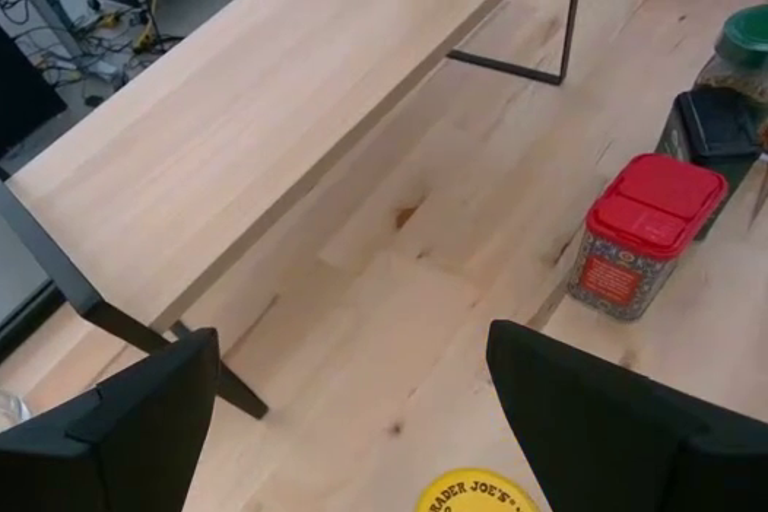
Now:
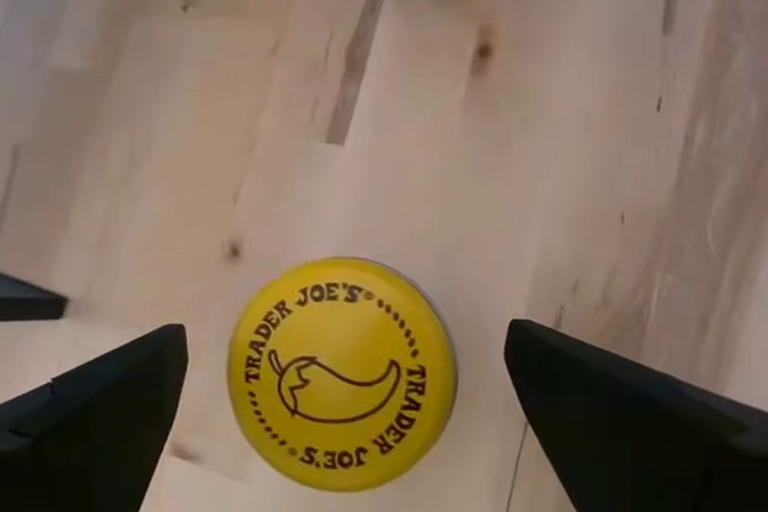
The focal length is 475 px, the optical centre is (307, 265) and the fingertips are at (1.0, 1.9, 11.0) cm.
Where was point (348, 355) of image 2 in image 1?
out of view
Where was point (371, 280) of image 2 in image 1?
[515, 493]
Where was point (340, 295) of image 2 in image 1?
[496, 494]
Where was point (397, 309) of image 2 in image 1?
out of view
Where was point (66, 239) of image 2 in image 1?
[284, 368]
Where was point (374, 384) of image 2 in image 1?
out of view
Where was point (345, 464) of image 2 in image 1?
out of view
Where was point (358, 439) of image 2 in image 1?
out of view
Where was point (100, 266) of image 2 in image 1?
[300, 396]
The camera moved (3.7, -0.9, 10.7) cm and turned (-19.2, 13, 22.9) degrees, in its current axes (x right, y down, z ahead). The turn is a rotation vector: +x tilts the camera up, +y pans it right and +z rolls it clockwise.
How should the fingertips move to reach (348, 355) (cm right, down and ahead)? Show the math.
Same point in image 1: out of view, so can't triangulate
Estimated depth ≈ 9.5 cm
Right of the camera = (x - centre x) × depth / focal length = (348 - 307) × 9.5 / 475 = 0.8 cm
Down from the camera = (y - centre y) × depth / focal length = (355 - 265) × 9.5 / 475 = 1.8 cm
Offset = (right, down, depth) - fingertips = (0.8, 1.8, 9.5) - (1.0, 1.9, 11.0) = (-0.2, -0.1, -1.5) cm
Would closing now pinch that exact spot? yes
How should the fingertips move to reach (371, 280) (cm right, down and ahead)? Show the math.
Same point in image 1: (515, 493)
Lens distortion: too large to triangulate
Estimated depth ≈ 9.8 cm
Right of the camera = (x - centre x) × depth / focal length = (371 - 307) × 9.8 / 475 = 1.3 cm
Down from the camera = (y - centre y) × depth / focal length = (280 - 265) × 9.8 / 475 = 0.3 cm
Offset = (right, down, depth) - fingertips = (1.3, 0.3, 9.8) - (1.0, 1.9, 11.0) = (0.3, -1.6, -1.2) cm
Would closing now pinch that exact spot? no
